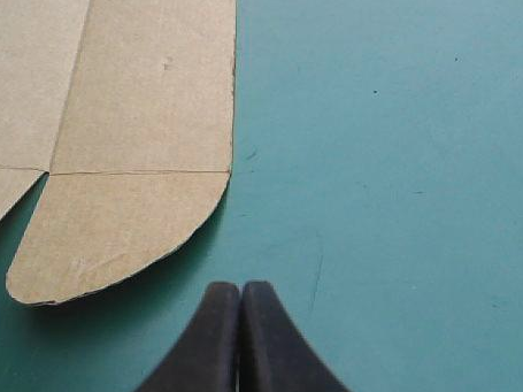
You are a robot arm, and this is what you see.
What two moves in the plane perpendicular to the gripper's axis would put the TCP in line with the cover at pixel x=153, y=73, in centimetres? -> 4.9 to the left, 0.8 up
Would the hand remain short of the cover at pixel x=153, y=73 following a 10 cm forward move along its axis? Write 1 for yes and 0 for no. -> 1
